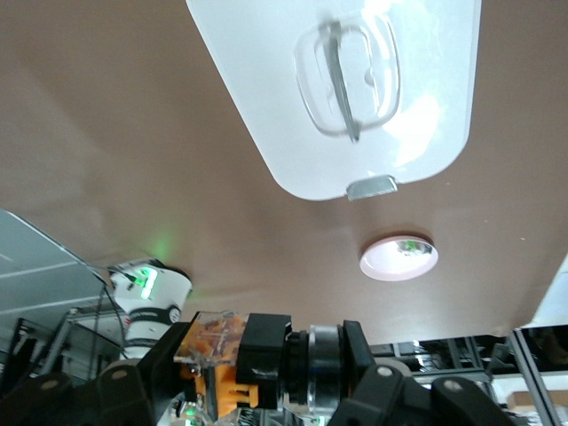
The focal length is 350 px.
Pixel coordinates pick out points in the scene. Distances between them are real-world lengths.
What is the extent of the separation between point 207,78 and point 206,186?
22.8cm

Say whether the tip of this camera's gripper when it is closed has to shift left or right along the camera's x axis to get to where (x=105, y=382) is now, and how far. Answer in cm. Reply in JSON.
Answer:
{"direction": "left", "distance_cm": 4.8}

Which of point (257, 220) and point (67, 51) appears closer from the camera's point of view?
point (67, 51)

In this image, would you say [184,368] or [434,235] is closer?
[184,368]

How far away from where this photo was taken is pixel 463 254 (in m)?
0.84

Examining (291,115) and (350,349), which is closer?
(350,349)

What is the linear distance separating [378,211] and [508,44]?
0.36 m

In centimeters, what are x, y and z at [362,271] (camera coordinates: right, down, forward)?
(19.1, 13.7, 86.6)

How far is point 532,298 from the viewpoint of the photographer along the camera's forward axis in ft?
3.36

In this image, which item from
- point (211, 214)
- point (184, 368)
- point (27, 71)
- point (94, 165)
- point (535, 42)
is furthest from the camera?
point (211, 214)

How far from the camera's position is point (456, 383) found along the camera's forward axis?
103 millimetres

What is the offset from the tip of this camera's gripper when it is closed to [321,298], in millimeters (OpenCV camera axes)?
(116, 185, 876)

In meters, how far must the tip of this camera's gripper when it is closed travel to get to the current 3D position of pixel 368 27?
0.28

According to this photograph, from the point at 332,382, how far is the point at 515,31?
516 mm

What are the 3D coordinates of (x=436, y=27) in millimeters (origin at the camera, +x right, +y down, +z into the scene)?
(132, -166, 300)

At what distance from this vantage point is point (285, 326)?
0.14m

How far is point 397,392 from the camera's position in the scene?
10.2 cm

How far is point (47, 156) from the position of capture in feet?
2.03

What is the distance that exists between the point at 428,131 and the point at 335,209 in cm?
35.1

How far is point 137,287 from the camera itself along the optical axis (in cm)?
86.6

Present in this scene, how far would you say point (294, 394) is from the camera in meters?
0.13

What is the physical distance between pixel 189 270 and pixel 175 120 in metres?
0.48

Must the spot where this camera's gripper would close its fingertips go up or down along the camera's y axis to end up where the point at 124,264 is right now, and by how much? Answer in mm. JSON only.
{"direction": "down", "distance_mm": 62}

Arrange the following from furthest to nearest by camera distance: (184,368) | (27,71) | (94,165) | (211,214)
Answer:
(211,214)
(94,165)
(27,71)
(184,368)

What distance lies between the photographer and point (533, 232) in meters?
0.77

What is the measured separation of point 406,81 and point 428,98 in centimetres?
3.3

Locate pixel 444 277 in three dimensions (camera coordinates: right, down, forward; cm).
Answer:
(42.7, 16.4, 92.8)
